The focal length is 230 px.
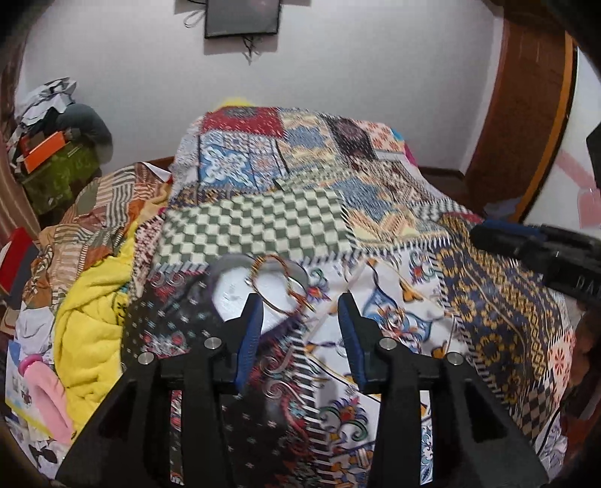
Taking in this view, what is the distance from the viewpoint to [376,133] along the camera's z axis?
2.320 ft

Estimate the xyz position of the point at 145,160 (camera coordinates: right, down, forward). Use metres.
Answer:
(-1.035, -0.541, 1.202)

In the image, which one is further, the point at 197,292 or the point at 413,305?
the point at 413,305

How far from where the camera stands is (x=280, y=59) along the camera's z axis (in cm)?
100.6

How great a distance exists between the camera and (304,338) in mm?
204

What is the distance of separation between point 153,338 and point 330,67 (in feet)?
4.920

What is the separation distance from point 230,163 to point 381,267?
0.407m

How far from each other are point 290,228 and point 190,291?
13.9 cm

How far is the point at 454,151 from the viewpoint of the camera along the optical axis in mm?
1734

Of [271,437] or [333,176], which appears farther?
[333,176]

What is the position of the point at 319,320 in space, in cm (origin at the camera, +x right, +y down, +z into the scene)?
(1.7, 7.8, 22.0)

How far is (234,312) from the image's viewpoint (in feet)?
0.643

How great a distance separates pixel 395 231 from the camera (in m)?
0.305

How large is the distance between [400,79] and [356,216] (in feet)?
5.009

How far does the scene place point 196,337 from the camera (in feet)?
0.647

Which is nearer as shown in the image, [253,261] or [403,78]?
[253,261]

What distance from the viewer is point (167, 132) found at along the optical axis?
3.727ft

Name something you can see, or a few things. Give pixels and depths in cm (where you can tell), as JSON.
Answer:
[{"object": "yellow blanket", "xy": [93, 319]}, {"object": "purple jewelry box", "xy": [240, 285], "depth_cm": 21.8}, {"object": "wooden door", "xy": [526, 113]}, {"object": "patchwork bedspread", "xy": [488, 293], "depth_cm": 23.5}]
